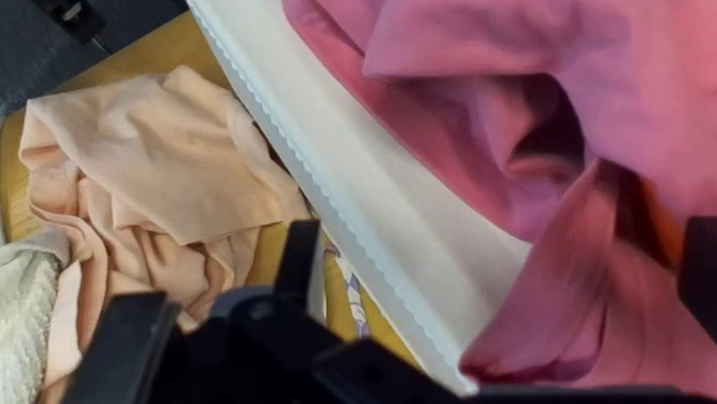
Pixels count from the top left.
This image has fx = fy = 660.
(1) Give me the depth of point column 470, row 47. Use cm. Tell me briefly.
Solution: Seen from the camera, point column 470, row 47 lies at a depth of 20.6 centimeters.
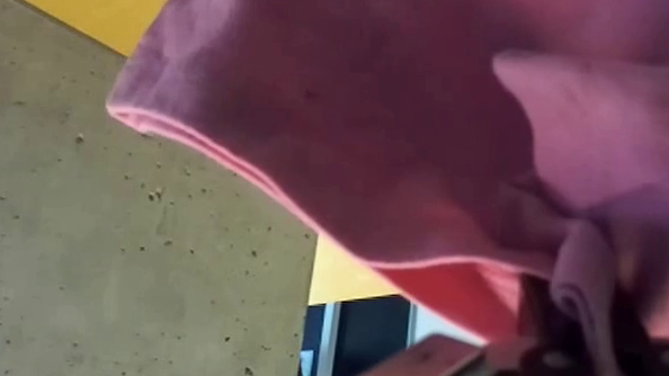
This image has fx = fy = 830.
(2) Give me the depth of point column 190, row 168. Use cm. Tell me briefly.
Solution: Seen from the camera, point column 190, row 168 lies at a depth of 90.9 centimeters.
